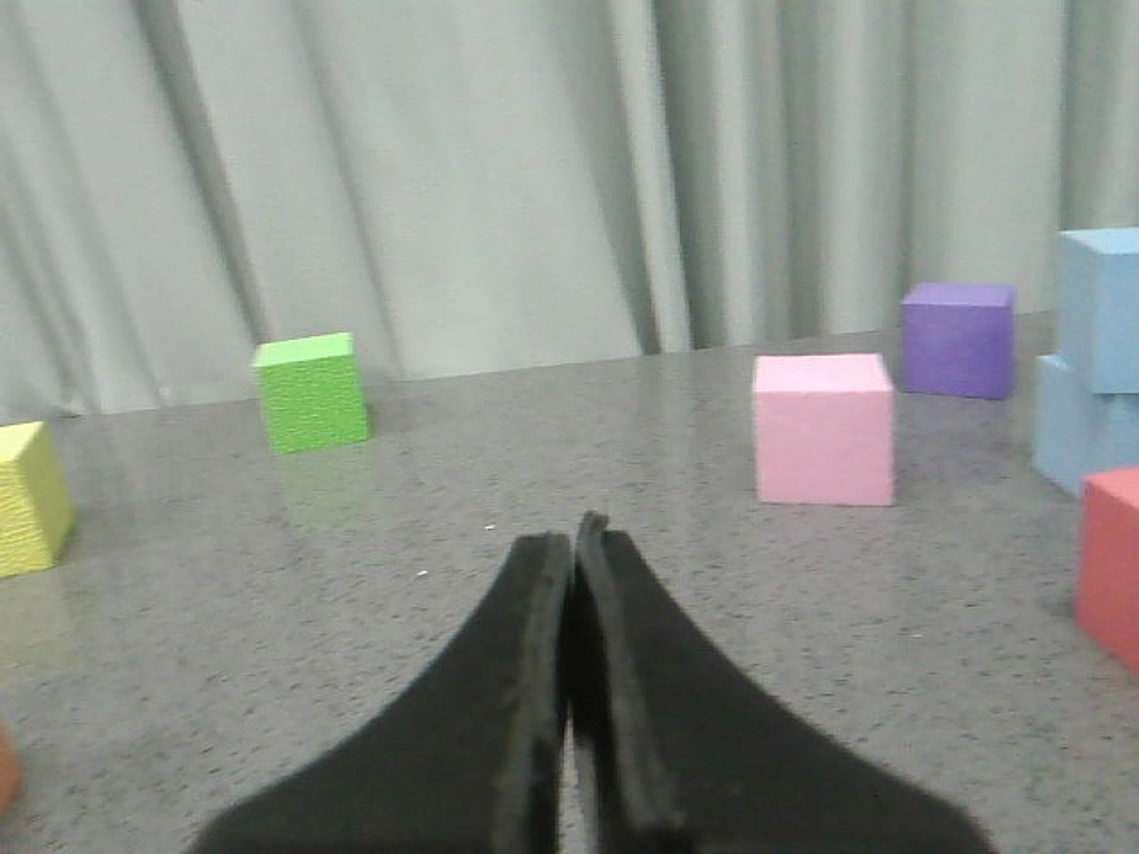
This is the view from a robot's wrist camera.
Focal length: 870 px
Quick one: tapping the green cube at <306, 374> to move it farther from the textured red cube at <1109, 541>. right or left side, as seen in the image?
Right

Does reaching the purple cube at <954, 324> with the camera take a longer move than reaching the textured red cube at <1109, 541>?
Yes

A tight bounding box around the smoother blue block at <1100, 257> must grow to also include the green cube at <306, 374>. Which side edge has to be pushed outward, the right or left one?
Left

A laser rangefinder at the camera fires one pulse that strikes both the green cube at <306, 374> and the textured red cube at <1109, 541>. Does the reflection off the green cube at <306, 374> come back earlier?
No

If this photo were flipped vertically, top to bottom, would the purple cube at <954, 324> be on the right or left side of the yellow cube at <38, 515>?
Right

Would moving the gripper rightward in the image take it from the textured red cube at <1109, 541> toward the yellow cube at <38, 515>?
No

